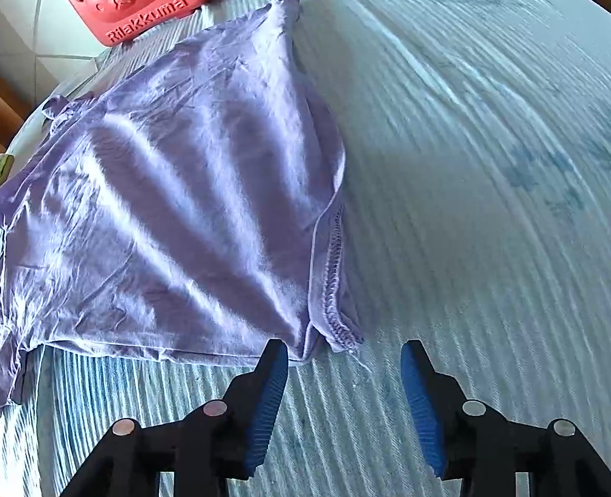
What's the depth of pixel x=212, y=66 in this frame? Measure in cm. 29.6 cm
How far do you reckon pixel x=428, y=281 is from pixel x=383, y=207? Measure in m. 0.049 m
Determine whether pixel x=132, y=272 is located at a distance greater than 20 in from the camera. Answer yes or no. No
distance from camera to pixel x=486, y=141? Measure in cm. 17.4 cm
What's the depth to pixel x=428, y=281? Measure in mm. 152 mm
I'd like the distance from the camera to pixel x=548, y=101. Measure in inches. 6.9 in
